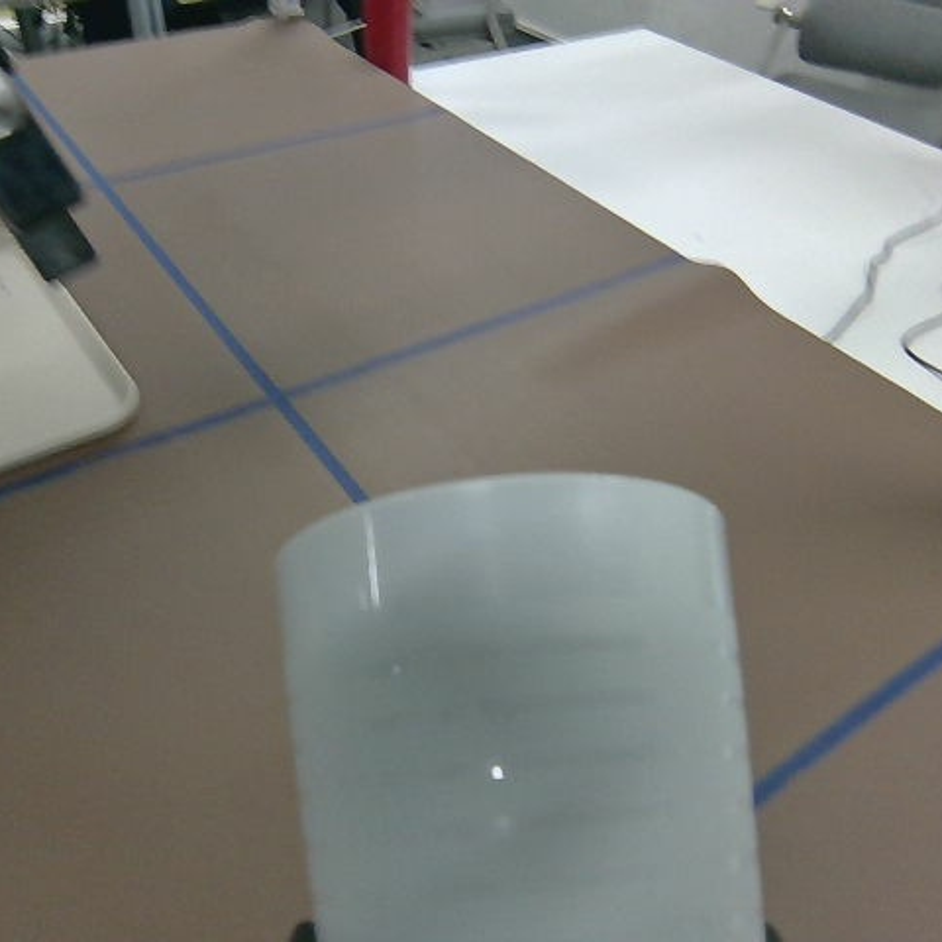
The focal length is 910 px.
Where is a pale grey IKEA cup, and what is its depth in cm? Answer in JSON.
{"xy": [517, 676], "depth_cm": 11.7}
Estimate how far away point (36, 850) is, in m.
0.402
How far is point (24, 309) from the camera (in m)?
0.717
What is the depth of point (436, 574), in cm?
12.1
